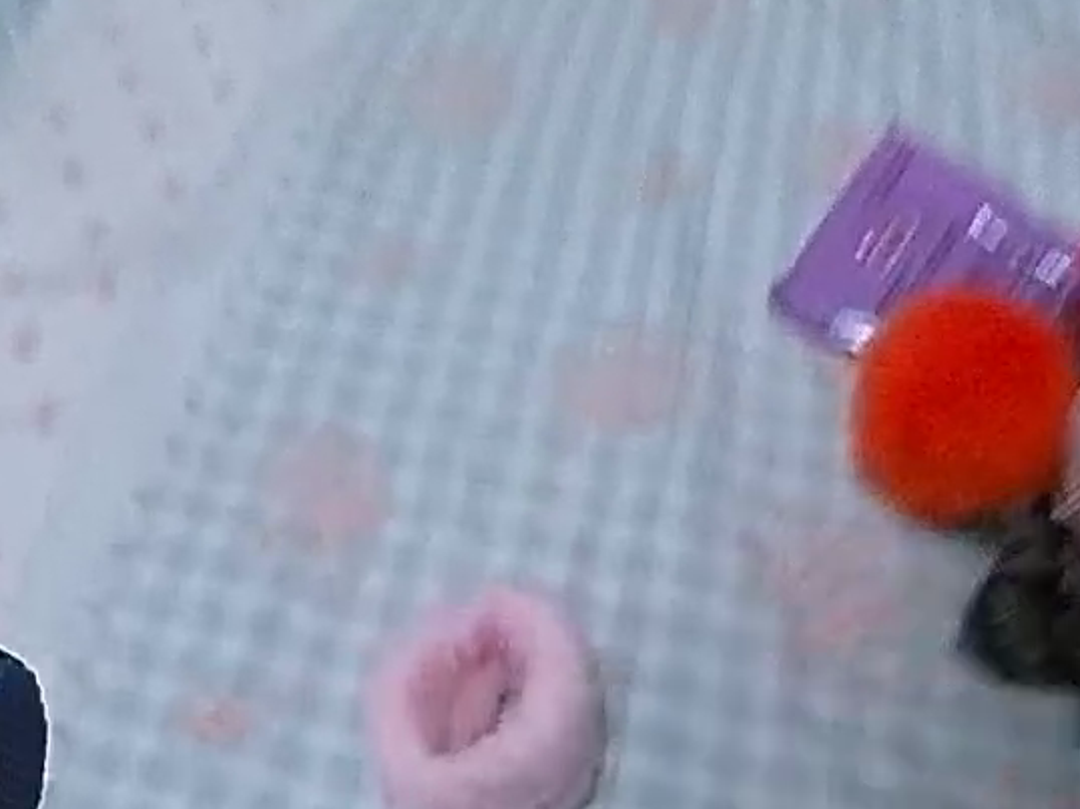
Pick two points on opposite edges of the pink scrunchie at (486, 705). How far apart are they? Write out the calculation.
Physical size ~ 7.0 cm
Edges: (382, 778), (597, 684)
Apparent size = sqrt((597 - 382)**2 + (778 - 684)**2) = 235 px
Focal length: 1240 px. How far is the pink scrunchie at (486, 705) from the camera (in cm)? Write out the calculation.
Distance = focal length * physical size / apparent size = 1240 * 7.0 / 235 = 36.9 cm
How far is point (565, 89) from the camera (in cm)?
59.7
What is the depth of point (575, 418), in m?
0.47
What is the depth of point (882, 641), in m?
0.41
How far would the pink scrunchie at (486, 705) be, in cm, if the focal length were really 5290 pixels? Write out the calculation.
Distance = focal length * physical size / apparent size = 5290 * 7.0 / 235 = 157.6 cm
